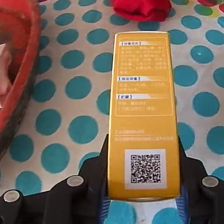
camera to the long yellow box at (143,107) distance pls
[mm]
I'd estimate 93 mm.
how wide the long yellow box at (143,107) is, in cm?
I'd say 2.9 cm.
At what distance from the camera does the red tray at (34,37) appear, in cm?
Around 16.9 cm.
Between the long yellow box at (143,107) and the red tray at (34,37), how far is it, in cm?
Best guess: 13.2 cm.
